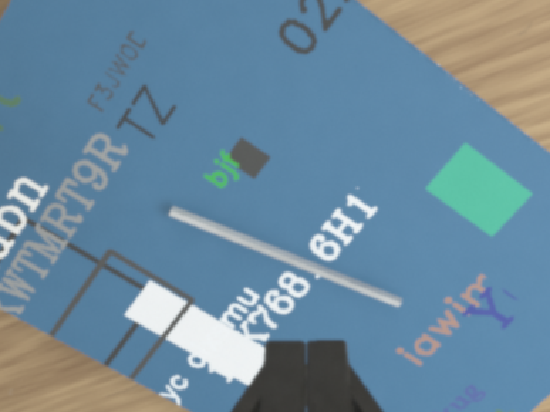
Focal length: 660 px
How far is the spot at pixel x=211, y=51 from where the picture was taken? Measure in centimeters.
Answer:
about 16.4 centimeters
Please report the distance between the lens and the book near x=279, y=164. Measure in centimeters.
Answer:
about 17.5 centimeters
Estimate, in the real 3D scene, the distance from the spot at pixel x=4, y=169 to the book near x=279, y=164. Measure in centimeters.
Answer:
about 7.3 centimeters
